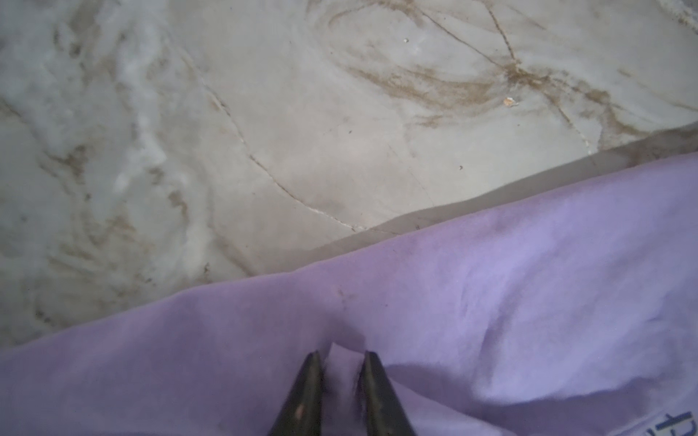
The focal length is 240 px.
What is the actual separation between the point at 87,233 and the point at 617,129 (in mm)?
253

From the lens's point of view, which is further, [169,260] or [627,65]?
[627,65]

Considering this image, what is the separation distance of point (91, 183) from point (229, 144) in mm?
58

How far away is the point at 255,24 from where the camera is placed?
0.115 metres

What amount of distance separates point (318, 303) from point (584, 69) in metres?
0.174

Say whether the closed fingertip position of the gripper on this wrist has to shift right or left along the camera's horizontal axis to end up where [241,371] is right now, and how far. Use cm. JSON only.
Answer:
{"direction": "left", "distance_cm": 3.7}

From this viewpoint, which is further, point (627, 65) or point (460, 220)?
point (627, 65)

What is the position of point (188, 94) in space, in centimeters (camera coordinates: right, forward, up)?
(-6.9, 10.9, 5.5)

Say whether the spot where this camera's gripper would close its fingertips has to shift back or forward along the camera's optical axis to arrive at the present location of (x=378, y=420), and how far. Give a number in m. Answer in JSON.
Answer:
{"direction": "back", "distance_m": 0.032}

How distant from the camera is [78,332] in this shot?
0.090 metres

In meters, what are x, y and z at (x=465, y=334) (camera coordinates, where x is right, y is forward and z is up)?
(0.049, 0.098, -0.040)

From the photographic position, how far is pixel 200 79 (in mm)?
110

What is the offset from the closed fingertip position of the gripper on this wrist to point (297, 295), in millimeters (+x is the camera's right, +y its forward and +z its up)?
(-17, 1, 26)

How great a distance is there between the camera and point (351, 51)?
118 mm

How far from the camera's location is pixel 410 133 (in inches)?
4.59

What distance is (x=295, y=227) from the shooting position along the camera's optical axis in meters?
0.108

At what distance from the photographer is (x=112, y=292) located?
10.0 cm

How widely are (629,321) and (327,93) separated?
156mm

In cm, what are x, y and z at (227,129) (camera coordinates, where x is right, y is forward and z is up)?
(-5.2, 10.9, 4.1)

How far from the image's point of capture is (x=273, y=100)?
112mm

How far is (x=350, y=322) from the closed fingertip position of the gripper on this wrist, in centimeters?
1.7

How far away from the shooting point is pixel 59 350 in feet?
0.292

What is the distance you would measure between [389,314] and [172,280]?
0.295ft

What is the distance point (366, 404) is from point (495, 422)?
59mm
